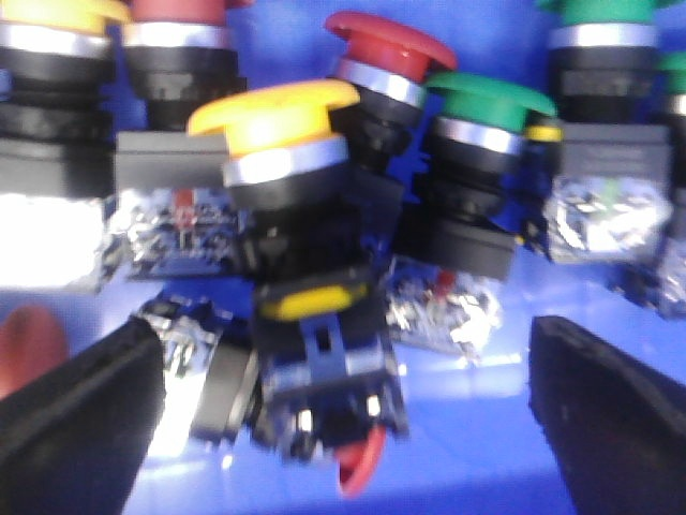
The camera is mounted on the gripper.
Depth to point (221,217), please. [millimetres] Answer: Around 138 mm.
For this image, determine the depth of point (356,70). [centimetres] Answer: Roughly 13 cm.
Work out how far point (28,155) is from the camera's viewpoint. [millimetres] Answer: Roughly 126 mm.
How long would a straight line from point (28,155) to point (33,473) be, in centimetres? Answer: My estimate is 9 cm.
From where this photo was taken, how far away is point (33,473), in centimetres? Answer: Close to 6 cm.
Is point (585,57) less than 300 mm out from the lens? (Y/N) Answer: Y
